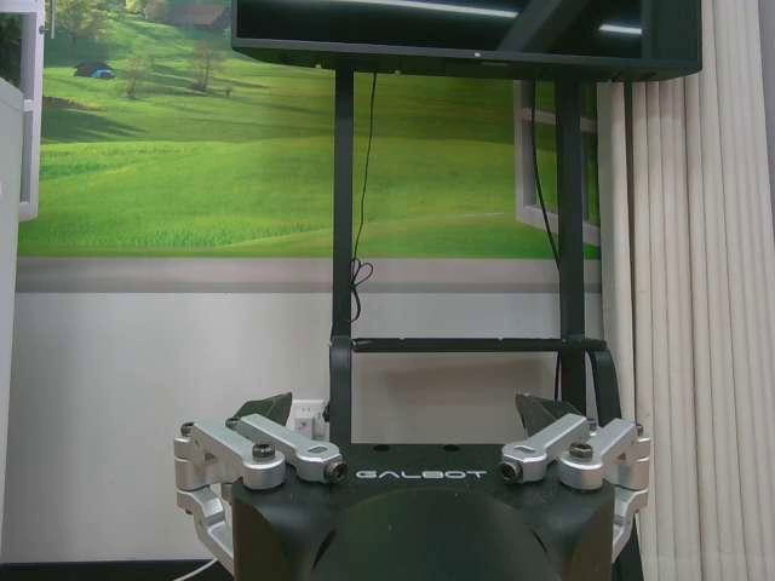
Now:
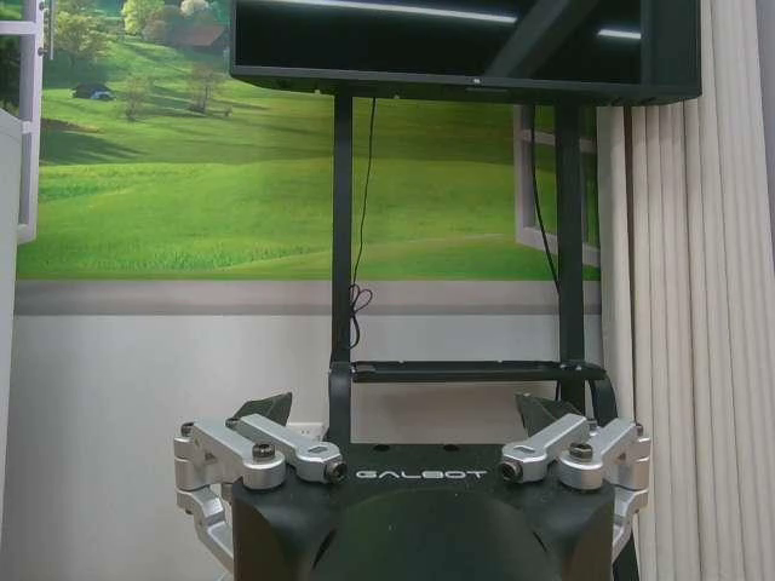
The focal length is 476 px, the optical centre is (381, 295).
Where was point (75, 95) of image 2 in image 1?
[76, 73]
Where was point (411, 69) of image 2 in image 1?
[411, 43]
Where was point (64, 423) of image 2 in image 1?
[66, 400]
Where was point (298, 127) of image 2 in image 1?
[299, 106]
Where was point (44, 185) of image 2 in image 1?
[45, 163]
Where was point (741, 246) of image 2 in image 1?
[741, 222]
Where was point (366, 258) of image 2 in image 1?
[366, 235]
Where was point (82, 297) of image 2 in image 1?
[84, 274]
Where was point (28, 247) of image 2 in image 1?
[29, 225]
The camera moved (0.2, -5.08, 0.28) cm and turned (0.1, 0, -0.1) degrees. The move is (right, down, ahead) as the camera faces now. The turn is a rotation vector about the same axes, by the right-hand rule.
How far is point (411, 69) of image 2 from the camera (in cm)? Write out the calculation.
In image 1: (411, 43)
Lens distortion: small
Corrected for the turn = (411, 43) rotated by (-0.1, 0, 0.1) degrees = (411, 44)
Parallax in y = 44 - 69 = -25 px
Pixels from centre = 44 - 295 = -251 px
Depth = (focal length * move down - pixels from centre * move ahead) / parallax = (476 * (-5.08) - (-251) * 0.28) / (-25) = (-2418.08 - (-70.28)) / (-25) = -2347.8 / (-25) = 93.9 cm
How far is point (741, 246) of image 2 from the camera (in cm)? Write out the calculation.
In image 1: (741, 222)
Lens distortion: small
Corrected for the turn = (741, 222) rotated by (-0.1, 0, 0.1) degrees = (741, 223)
Parallax in y = 223 - 246 = -23 px
Pixels from centre = 223 - 295 = -72 px
Depth = (focal length * move down - pixels from centre * move ahead) / parallax = (476 * (-5.08) - (-72) * 0.28) / (-23) = (-2418.08 - (-20.16)) / (-23) = -2397.92 / (-23) = 104.3 cm
